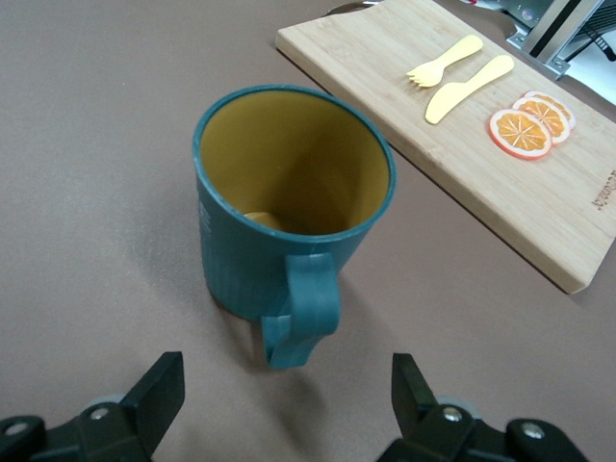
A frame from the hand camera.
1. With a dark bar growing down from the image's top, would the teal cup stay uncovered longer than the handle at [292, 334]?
No
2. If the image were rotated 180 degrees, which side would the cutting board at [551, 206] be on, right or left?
Left
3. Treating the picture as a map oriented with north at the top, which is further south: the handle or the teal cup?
The handle
